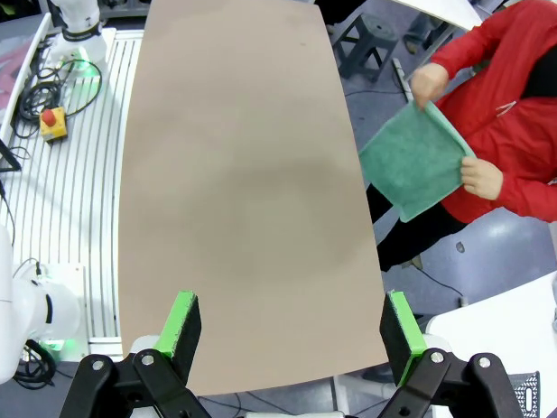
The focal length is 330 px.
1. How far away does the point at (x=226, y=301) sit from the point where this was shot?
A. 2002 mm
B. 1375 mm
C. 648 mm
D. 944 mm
C
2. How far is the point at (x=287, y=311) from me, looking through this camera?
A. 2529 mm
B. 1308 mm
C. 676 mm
C
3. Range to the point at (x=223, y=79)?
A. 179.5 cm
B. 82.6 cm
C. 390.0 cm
B
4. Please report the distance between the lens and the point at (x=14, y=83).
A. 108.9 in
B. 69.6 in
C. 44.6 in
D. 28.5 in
D
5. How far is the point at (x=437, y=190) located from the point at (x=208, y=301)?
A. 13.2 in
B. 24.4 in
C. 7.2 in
B
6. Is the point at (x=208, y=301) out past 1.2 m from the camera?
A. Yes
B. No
B
